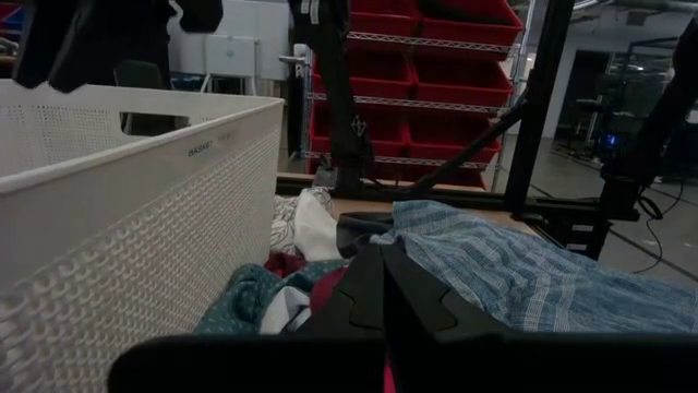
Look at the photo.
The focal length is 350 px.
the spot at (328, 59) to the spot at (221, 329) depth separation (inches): 15.8
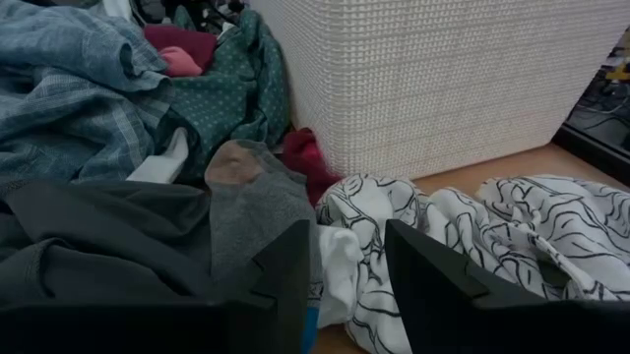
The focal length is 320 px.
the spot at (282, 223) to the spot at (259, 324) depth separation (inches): 6.3
